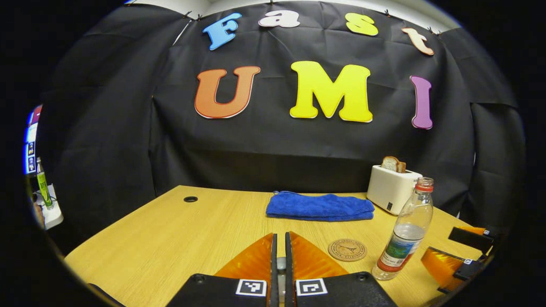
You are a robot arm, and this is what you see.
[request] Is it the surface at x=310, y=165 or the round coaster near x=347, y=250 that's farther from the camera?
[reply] surface at x=310, y=165
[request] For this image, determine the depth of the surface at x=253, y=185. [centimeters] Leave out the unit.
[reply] 68.0
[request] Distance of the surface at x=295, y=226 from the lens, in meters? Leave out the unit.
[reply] 0.410
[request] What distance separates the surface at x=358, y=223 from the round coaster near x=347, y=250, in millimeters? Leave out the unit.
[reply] 153
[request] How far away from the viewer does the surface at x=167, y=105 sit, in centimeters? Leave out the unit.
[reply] 66.8
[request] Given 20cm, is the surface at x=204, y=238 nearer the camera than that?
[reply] No.
